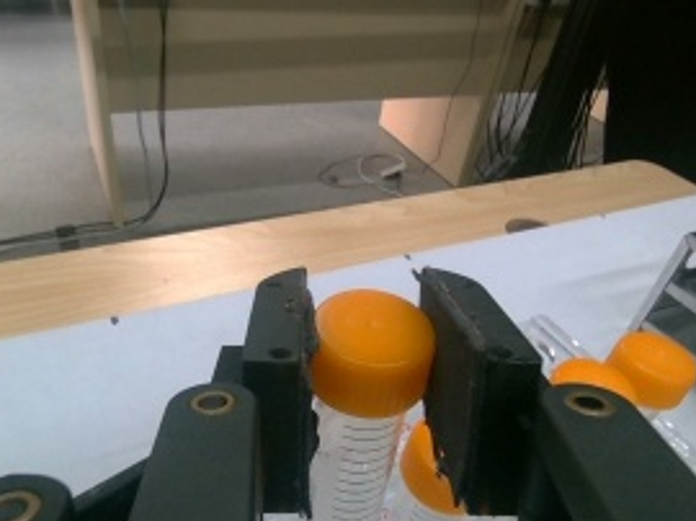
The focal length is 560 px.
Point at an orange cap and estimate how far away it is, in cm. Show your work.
Position in the image: (377, 336)
Edge pixels: (322, 348), (432, 360)
Span in the image = √((432 − 322)² + (360 − 348)²) = 111 px
Real span ≈ 1.9 cm
Depth = focal length × real span / span in the image = 560 × 1.9 / 111 = 9.6 cm
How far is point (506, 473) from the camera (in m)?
0.081
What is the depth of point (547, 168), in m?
1.488
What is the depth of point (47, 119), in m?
2.102
